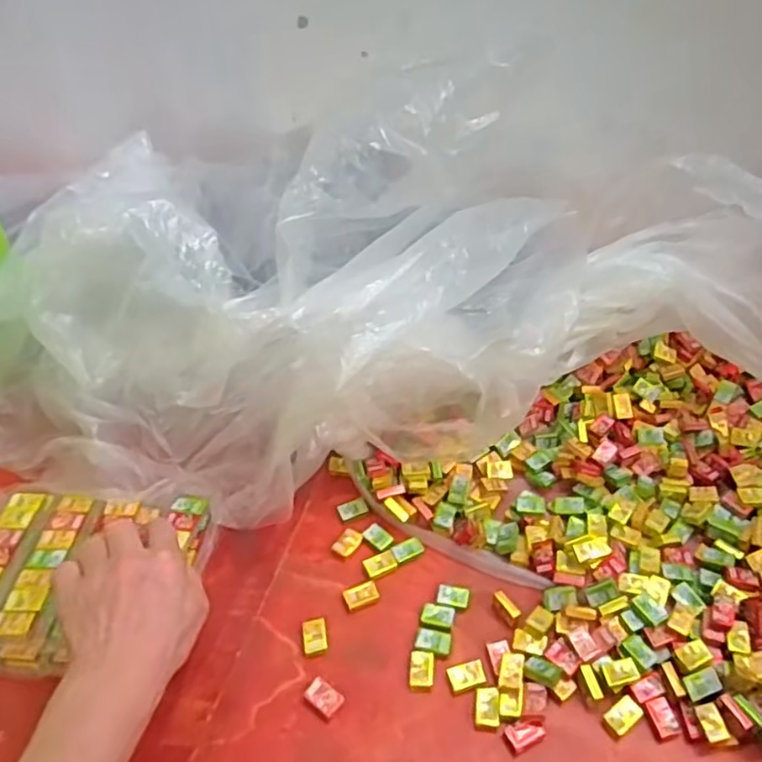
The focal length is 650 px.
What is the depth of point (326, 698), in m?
0.46
